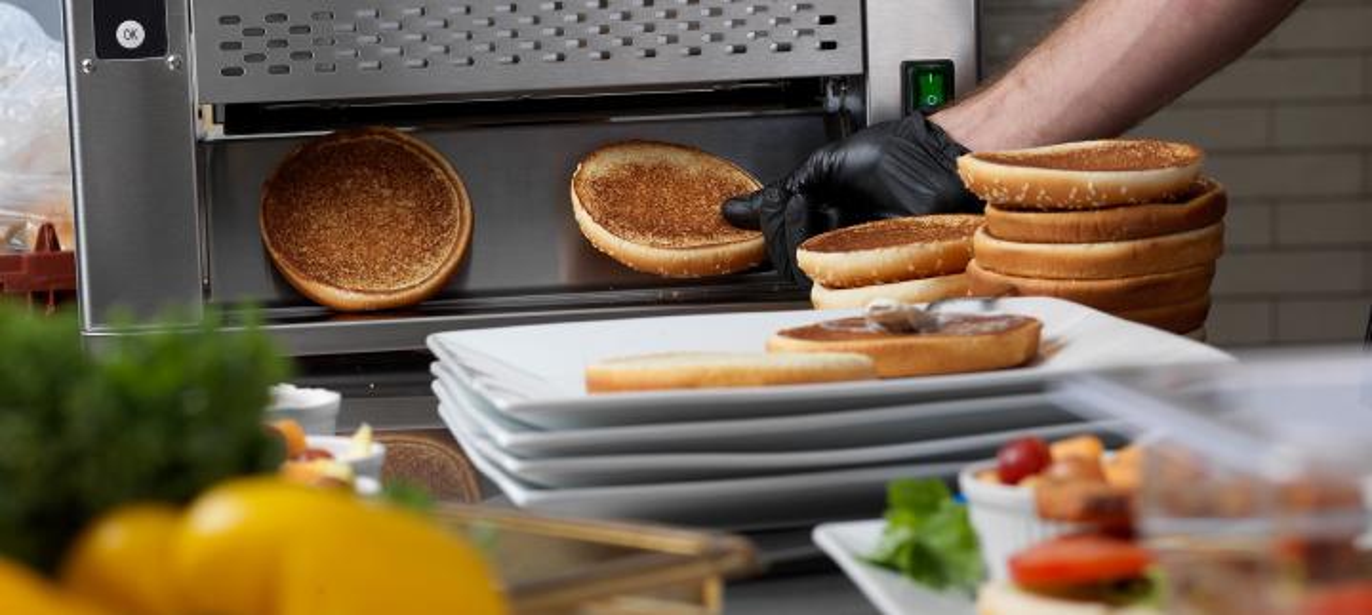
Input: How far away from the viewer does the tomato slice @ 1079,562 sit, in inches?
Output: 41.5
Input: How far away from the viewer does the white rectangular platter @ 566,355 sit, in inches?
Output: 60.4
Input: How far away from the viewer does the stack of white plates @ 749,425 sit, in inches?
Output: 50.2
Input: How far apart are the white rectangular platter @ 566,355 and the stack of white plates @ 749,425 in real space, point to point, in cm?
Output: 27.3
